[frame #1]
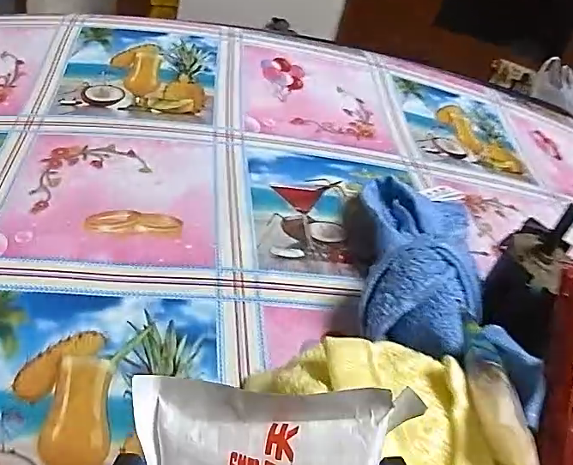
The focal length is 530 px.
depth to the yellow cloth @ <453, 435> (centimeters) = 14.6
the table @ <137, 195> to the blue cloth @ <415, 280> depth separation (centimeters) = 7.7
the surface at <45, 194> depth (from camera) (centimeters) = 28.7
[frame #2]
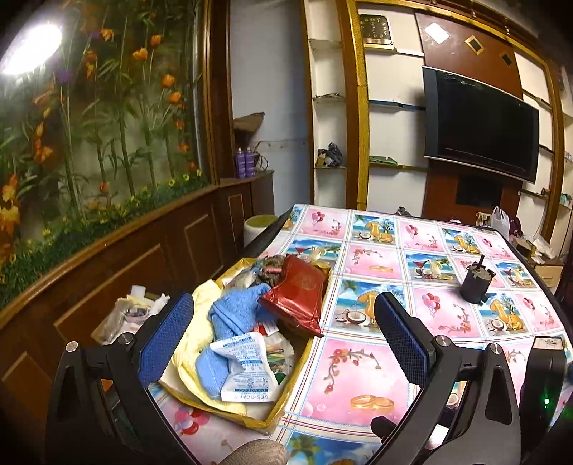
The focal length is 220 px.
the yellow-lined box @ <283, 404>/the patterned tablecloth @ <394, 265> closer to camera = yellow-lined box
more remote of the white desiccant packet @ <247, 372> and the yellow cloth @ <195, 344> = yellow cloth
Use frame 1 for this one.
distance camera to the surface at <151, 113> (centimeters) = 37.5
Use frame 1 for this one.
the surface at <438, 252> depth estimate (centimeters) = 23.0
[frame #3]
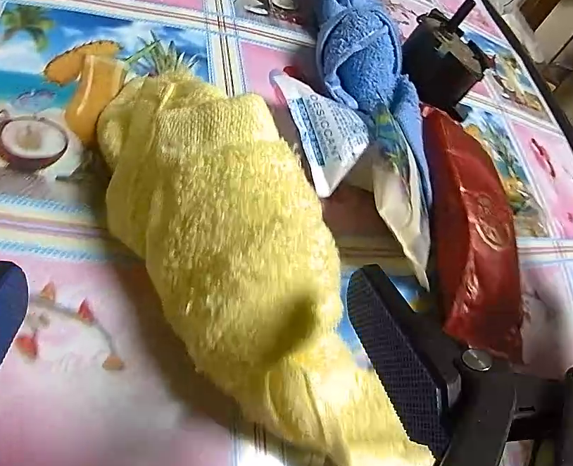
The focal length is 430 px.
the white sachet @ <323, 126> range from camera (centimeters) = 20.5
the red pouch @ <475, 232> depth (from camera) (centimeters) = 22.2
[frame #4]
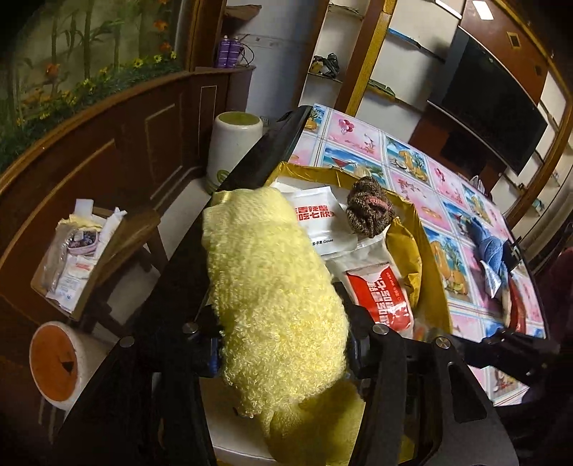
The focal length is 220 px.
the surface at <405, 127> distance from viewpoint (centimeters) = 132.3
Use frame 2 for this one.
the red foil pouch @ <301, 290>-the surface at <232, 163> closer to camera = red foil pouch @ <301, 290>
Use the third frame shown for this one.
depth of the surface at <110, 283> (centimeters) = 15.3
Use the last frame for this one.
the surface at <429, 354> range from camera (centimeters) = 6.1
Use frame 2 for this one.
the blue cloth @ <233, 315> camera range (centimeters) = 23.8
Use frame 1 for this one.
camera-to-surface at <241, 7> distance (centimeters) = 145.4
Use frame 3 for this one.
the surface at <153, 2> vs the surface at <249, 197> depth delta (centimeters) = 9.5
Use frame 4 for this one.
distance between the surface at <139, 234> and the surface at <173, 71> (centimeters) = 83.9
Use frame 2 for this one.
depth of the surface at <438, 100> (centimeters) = 101.8
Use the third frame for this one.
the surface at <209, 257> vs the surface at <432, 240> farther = surface at <432, 240>
